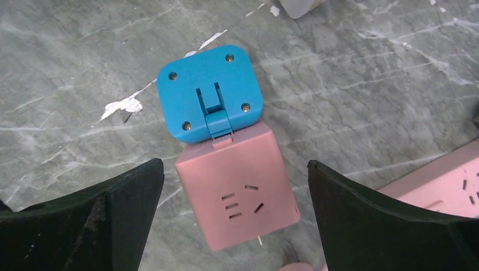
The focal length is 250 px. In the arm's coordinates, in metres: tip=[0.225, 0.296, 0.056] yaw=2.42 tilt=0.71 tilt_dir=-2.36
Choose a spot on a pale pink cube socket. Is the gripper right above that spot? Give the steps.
Pale pink cube socket: at (237, 192)
Where the gripper would land: (234, 165)
Gap right in the picture ≈ 0.002 m
Gap up in the picture ≈ -0.013 m
Picture right, in the arm's axes = (cos(yaw), sin(yaw)) = (cos(2.42), sin(2.42)) = (-0.751, 0.661)
Picture up, in the arm's axes = (-sin(yaw), cos(yaw)) = (-0.661, -0.751)
Move = gap right × picture right + gap up × picture up = 0.002 × (-0.751, 0.661) + (-0.013) × (-0.661, -0.751) = (0.007, 0.011) m
Goal = tip + move = (0.225, 0.296) + (0.007, 0.011) = (0.232, 0.307) m
Length of the move = √(0.007² + 0.011²) = 0.013 m
Lined up (within 0.02 m)? 0.013 < 0.02, so yes
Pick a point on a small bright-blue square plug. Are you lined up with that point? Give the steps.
Small bright-blue square plug: at (209, 93)
Where the gripper would land: (234, 165)
Gap right in the picture ≈ -0.015 m
Gap up in the picture ≈ 0.043 m
Picture right, in the arm's axes = (cos(yaw), sin(yaw)) = (cos(2.42), sin(2.42)) = (-0.751, 0.661)
Picture up, in the arm's axes = (-sin(yaw), cos(yaw)) = (-0.661, -0.751)
Move = gap right × picture right + gap up × picture up = -0.015 × (-0.751, 0.661) + 0.043 × (-0.661, -0.751) = (-0.017, -0.042) m
Goal = tip + move = (0.225, 0.296) + (-0.017, -0.042) = (0.208, 0.254) m
Length of the move = √((-0.017)² + (-0.042)²) = 0.045 m
Lined up (within 0.02 m)? 0.045 ≥ 0.02, so no
